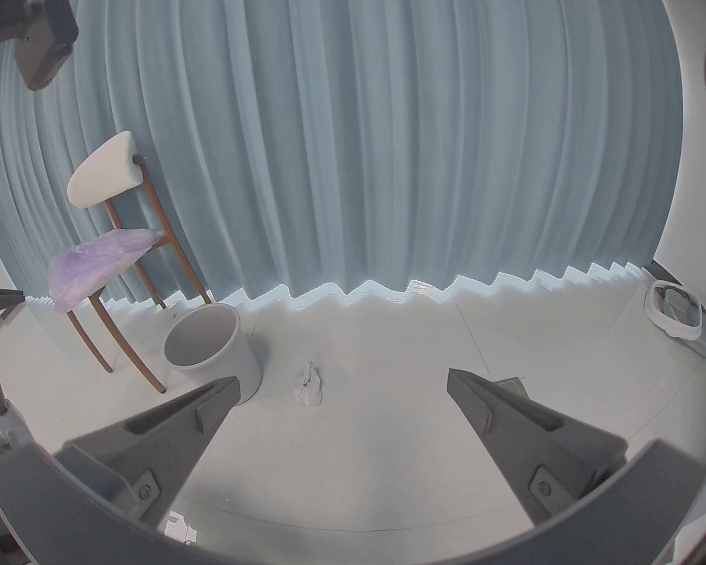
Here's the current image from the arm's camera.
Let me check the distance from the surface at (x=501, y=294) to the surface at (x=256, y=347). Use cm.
It comes to 100.2 centimetres.
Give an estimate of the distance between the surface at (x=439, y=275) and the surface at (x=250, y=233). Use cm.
roughly 76.8 centimetres
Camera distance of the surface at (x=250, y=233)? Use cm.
80.7 centimetres from the camera.
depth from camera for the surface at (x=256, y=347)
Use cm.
Depth: 76.2 centimetres.
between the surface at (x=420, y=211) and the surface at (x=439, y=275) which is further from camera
The surface at (x=439, y=275), I'd say.
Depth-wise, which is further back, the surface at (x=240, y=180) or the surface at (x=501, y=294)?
The surface at (x=501, y=294) is further away.
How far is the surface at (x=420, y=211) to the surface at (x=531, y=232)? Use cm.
Roughly 51.2 centimetres.
